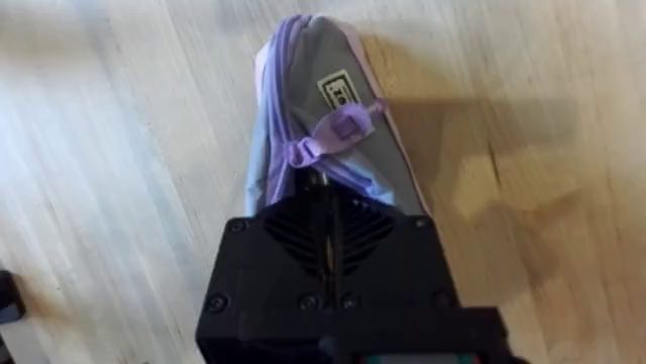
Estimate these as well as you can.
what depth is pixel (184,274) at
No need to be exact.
approx. 30 cm
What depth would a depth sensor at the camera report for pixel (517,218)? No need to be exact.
approx. 25 cm
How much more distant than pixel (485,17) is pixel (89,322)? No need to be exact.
approx. 8 cm
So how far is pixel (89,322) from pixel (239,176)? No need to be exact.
approx. 19 cm
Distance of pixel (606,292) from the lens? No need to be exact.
approx. 25 cm
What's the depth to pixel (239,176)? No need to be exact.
approx. 28 cm
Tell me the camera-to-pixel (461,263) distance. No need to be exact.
approx. 26 cm
